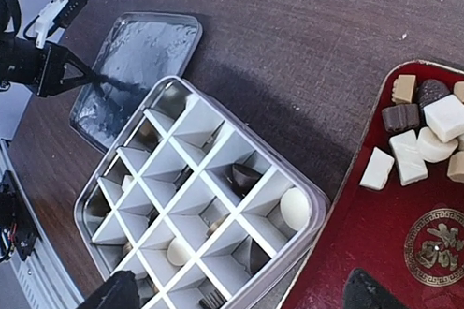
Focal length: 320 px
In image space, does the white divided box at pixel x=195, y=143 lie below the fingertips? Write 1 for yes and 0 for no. 0
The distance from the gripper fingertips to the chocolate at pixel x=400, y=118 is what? 165 mm
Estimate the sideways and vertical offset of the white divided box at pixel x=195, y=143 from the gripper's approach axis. left: 36 mm, down: 42 mm
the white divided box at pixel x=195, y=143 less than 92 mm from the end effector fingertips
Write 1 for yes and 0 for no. 0
